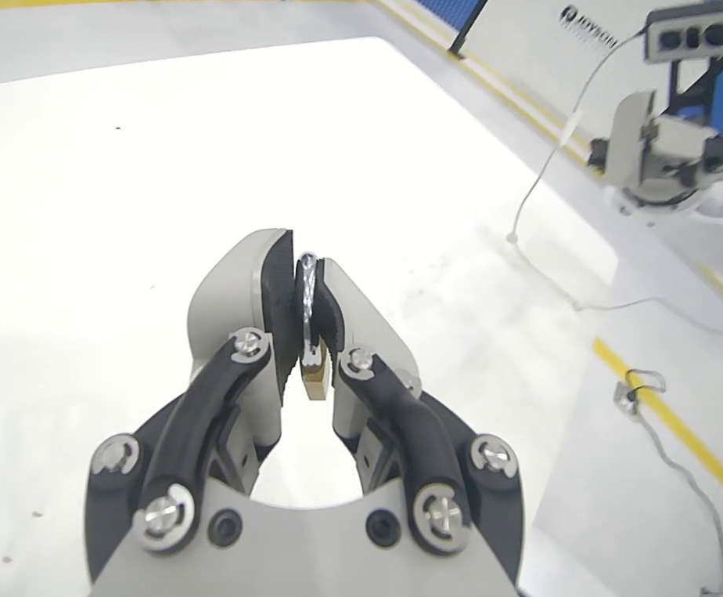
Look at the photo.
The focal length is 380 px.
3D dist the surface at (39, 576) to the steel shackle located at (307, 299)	209 millimeters
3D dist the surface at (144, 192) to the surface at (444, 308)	307 millimeters
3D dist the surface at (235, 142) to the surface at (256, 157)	27 millimeters
